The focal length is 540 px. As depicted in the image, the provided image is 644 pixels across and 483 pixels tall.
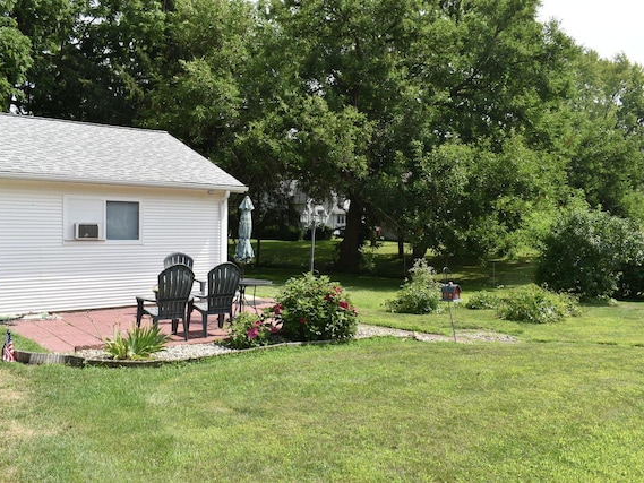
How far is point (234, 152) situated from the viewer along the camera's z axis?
21.3m

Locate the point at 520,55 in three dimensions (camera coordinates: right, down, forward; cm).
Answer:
(823, -772, 2241)

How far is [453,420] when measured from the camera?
4.47 metres

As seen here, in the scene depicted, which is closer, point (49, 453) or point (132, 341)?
point (49, 453)

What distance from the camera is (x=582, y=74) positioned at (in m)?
43.5

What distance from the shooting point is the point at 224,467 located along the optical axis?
11.7ft

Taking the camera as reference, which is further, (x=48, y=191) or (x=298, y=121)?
(x=298, y=121)

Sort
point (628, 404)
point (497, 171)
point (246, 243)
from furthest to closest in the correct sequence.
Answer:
point (497, 171) > point (246, 243) > point (628, 404)

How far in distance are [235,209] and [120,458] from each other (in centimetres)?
2074

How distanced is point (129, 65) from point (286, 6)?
9.78m

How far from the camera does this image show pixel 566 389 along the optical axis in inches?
211

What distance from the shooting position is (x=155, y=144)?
13.6 metres

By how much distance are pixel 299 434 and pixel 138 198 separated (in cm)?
825

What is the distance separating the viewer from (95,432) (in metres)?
4.14

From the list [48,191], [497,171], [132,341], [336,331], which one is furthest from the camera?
[497,171]

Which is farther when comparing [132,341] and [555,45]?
[555,45]

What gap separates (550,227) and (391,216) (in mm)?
6803

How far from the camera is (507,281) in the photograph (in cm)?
2187

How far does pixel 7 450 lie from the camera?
3747 mm

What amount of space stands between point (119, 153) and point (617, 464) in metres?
11.1

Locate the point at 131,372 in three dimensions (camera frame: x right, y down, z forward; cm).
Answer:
(-212, 146, 598)

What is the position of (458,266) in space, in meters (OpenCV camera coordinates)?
(6.81, 1.24, 26.77)

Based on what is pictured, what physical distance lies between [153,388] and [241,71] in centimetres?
2040
